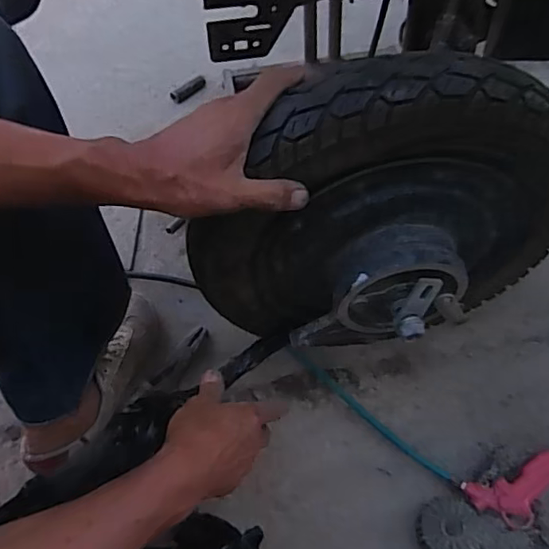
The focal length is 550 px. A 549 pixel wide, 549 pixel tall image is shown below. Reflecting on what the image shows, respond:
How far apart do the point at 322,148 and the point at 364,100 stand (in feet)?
0.144

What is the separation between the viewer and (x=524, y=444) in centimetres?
68.4

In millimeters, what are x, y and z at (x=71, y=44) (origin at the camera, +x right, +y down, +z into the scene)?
(-468, -530, 1332)

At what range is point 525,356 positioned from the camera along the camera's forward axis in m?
0.760

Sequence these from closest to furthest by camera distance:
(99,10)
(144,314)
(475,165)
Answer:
(475,165)
(144,314)
(99,10)

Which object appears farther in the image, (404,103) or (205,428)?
(205,428)

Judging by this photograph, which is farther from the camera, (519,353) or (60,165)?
(519,353)

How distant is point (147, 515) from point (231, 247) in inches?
9.26

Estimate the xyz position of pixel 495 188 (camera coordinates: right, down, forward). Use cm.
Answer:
(19.3, -7.5, 47.7)

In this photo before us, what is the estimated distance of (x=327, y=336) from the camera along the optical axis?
0.564 m

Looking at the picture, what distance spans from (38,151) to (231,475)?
308 millimetres

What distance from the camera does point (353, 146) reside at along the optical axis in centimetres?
41.3

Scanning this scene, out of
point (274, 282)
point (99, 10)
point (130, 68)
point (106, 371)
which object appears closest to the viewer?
point (274, 282)

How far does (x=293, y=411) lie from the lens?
738 millimetres

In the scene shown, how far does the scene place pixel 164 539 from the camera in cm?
60.9

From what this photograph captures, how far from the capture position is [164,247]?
3.054ft

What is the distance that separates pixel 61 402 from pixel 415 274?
408 mm

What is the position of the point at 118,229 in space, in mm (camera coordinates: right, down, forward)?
(-263, -75, 958)

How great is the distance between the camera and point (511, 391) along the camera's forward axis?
73.3 cm

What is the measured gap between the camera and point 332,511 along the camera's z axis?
66.2cm

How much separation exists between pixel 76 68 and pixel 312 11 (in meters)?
0.647

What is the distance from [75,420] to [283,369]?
10.88 inches

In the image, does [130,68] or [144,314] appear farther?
[130,68]
